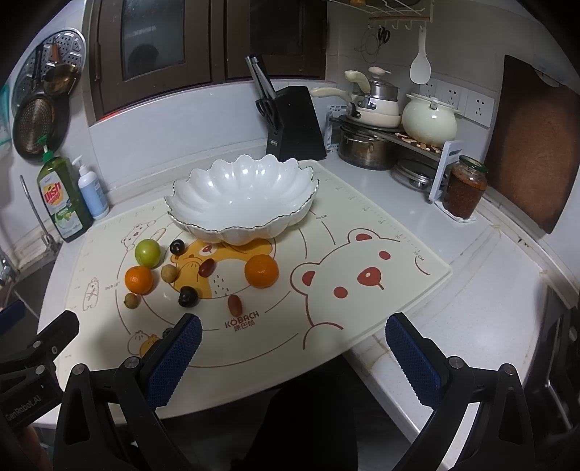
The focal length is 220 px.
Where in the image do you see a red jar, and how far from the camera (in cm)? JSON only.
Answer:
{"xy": [464, 192], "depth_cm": 40.0}

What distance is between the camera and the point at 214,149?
1.907ft

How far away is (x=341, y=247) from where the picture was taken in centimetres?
36.6

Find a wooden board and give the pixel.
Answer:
(533,145)

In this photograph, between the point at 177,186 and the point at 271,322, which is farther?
the point at 177,186

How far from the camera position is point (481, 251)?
14.31 inches

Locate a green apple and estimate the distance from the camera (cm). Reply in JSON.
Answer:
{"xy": [148, 252], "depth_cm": 30.0}

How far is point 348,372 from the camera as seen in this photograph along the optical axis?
23.1cm

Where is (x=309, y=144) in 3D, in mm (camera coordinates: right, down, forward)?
(46, -302, 590)

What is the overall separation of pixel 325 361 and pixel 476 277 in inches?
12.84

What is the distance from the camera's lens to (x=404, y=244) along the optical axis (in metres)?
0.37

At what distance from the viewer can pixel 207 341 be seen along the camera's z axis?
9.50 inches

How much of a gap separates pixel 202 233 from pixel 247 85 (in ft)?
1.58

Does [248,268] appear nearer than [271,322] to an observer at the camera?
No

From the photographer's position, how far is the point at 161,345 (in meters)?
0.07

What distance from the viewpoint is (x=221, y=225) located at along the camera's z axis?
39.5 centimetres

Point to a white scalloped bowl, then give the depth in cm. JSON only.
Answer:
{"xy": [243, 199], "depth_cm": 46.4}

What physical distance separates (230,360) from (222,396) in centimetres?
4.5

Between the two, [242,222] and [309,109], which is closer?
[242,222]

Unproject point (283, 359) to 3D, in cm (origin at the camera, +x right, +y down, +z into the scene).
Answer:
(-1.1, 12.3, 23.0)

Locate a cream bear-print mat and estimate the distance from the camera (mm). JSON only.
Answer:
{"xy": [363, 290], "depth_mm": 300}

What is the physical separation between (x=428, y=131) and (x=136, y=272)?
2.207 feet
